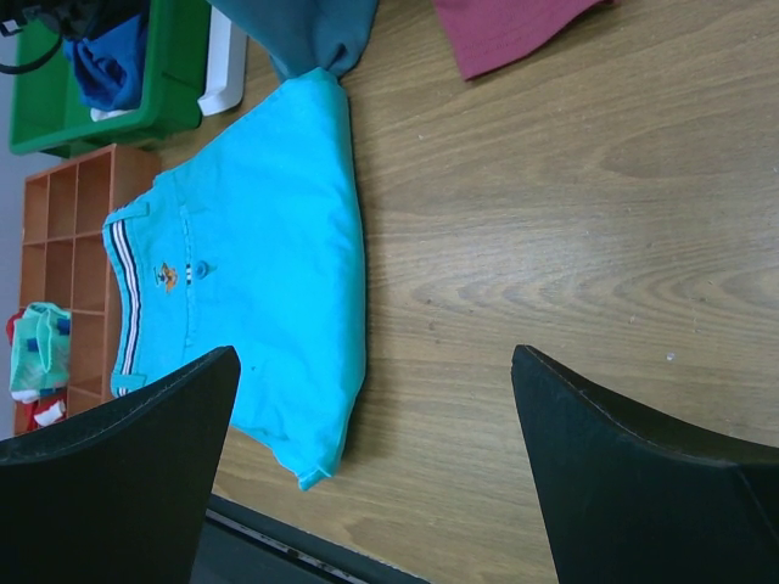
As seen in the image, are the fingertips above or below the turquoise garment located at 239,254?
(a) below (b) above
(a)
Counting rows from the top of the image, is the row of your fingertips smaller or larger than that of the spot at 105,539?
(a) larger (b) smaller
(b)
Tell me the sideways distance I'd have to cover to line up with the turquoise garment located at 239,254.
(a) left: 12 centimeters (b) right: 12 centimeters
(a)
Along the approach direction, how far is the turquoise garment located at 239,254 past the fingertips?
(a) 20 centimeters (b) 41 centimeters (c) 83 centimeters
(a)
